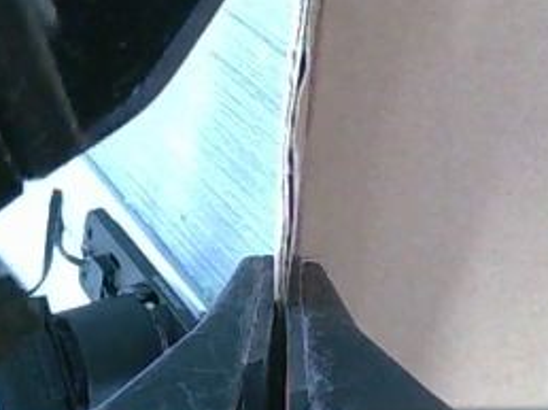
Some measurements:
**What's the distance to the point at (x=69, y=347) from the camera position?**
482 millimeters

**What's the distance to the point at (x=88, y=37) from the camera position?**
72 millimeters

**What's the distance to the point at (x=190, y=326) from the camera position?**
510 millimeters

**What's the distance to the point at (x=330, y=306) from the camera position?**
116 millimeters

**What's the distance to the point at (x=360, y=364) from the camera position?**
94 millimeters

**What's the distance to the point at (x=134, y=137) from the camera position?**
532 millimeters

